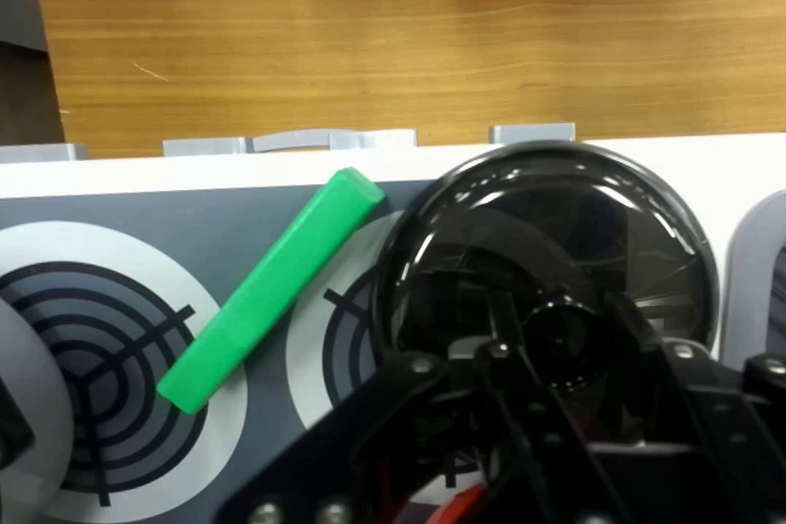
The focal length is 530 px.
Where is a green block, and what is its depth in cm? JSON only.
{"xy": [344, 201], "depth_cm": 16.4}
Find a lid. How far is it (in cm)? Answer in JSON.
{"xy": [548, 223], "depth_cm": 17.6}
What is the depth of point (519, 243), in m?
0.177
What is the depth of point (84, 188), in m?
0.177
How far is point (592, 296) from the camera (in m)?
0.179
